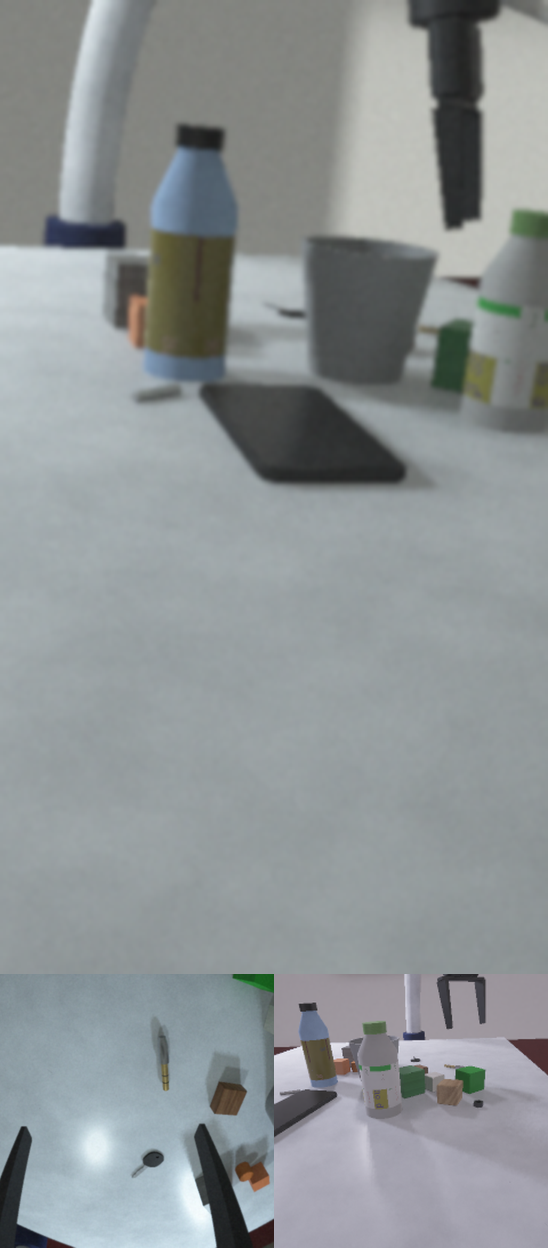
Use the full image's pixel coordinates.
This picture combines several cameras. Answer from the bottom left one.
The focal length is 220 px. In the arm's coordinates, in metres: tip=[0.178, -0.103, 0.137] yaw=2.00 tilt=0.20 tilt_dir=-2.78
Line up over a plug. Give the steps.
Plug: pixel (164, 1060)
Where the gripper would land: (110, 1072)
Offset right in the picture ≈ 0.047 m
Offset up in the picture ≈ 0.016 m
Picture right, in the arm's axes = (cos(yaw), sin(yaw)) = (cos(2.00), sin(2.00)) = (-0.416, 0.909)
Picture up, in the arm's axes = (-sin(yaw), cos(yaw)) = (-0.909, -0.416)
Move = offset right × picture right + offset up × picture up = 0.047 × (-0.416, 0.909) + 0.016 × (-0.909, -0.416) = (-0.034, 0.036) m
Goal = tip + move = (0.178, -0.103) + (-0.034, 0.036) = (0.144, -0.067) m
Length of the move = √((-0.034)² + 0.036²) = 0.050 m
Lined up before the move (within 0.02 m)? 0.050 ≥ 0.02, so no
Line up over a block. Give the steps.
Block: pixel (228, 1099)
Where the gripper would land: (110, 1072)
Offset right in the picture ≈ 0.120 m
Offset up in the picture ≈ -0.022 m
Picture right, in the arm's axes = (cos(yaw), sin(yaw)) = (cos(2.00), sin(2.00)) = (-0.416, 0.909)
Picture up, in the arm's axes = (-sin(yaw), cos(yaw)) = (-0.909, -0.416)
Move = offset right × picture right + offset up × picture up = 0.120 × (-0.416, 0.909) + (-0.022) × (-0.909, -0.416) = (-0.030, 0.118) m
Goal = tip + move = (0.178, -0.103) + (-0.030, 0.118) = (0.148, 0.015) m
Length of the move = √((-0.030)² + 0.118²) = 0.122 m
Lined up before the move (within 0.02 m)? 0.122 ≥ 0.02, so no
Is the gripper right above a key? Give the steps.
Key: pixel (150, 1162)
Where the gripper would land: (110, 1072)
Offset right in the picture ≈ 0.050 m
Offset up in the picture ≈ -0.125 m
Picture right, in the arm's axes = (cos(yaw), sin(yaw)) = (cos(2.00), sin(2.00)) = (-0.416, 0.909)
Picture up, in the arm's axes = (-sin(yaw), cos(yaw)) = (-0.909, -0.416)
Move = offset right × picture right + offset up × picture up = 0.050 × (-0.416, 0.909) + (-0.125) × (-0.909, -0.416) = (0.093, 0.097) m
Goal = tip + move = (0.178, -0.103) + (0.093, 0.097) = (0.271, -0.006) m
Length of the move = √(0.093² + 0.097²) = 0.134 m
Lined up (within 0.02 m)? 0.134 ≥ 0.02, so no
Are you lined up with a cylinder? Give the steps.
Cylinder: pixel (243, 1171)
Where the gripper would land: (110, 1072)
Offset right in the picture ≈ 0.194 m
Offset up in the picture ≈ -0.147 m
Picture right, in the arm's axes = (cos(yaw), sin(yaw)) = (cos(2.00), sin(2.00)) = (-0.416, 0.909)
Picture up, in the arm's axes = (-sin(yaw), cos(yaw)) = (-0.909, -0.416)
Move = offset right × picture right + offset up × picture up = 0.194 × (-0.416, 0.909) + (-0.147) × (-0.909, -0.416) = (0.053, 0.237) m
Goal = tip + move = (0.178, -0.103) + (0.053, 0.237) = (0.231, 0.134) m
Length of the move = √(0.053² + 0.237²) = 0.243 m
Lined up (within 0.02 m)? 0.243 ≥ 0.02, so no
